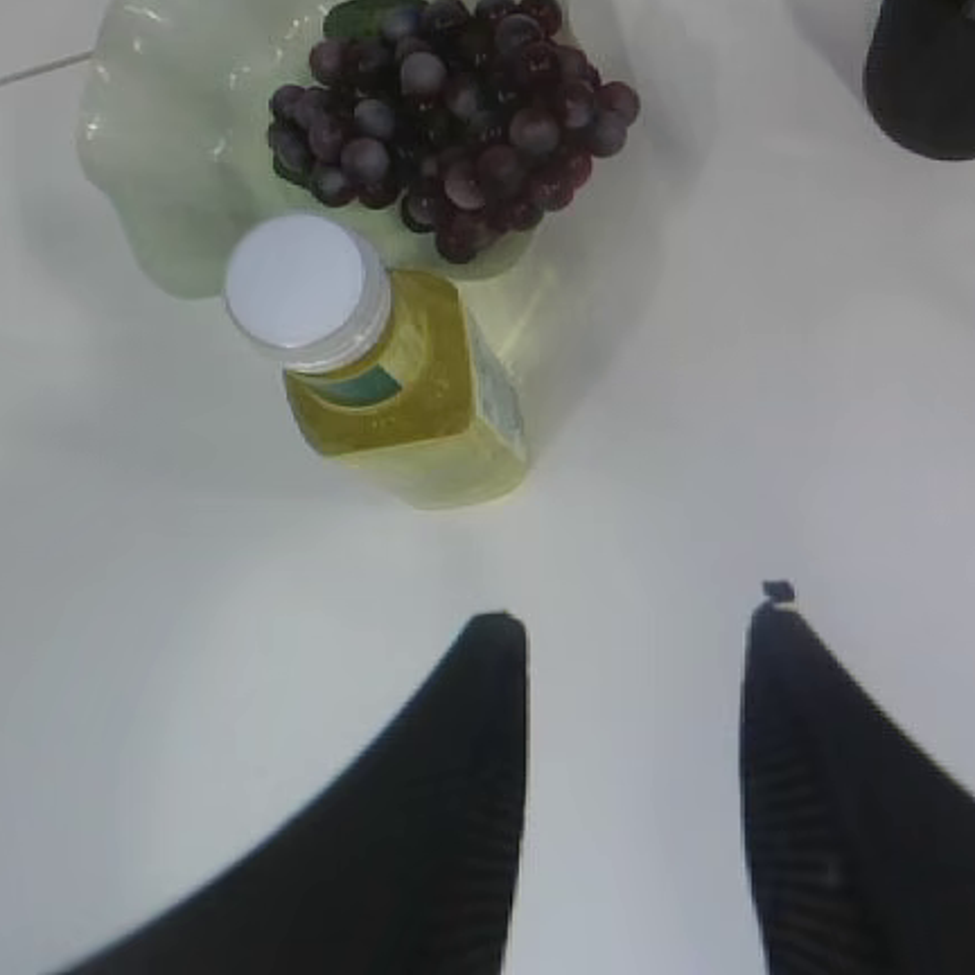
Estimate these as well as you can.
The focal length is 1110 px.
The side offset from the fingertips to the grape seen at (452,116) works out to 7 cm to the left.
Along the gripper's pointing direction, the bottle seen at (409,389) lies ahead of the fingertips by 22 cm.
From the hand's current position, the bottle seen at (409,389) is to the left.
The remaining forward travel before the fingers are even with the grape seen at (452,116) is 36 cm.
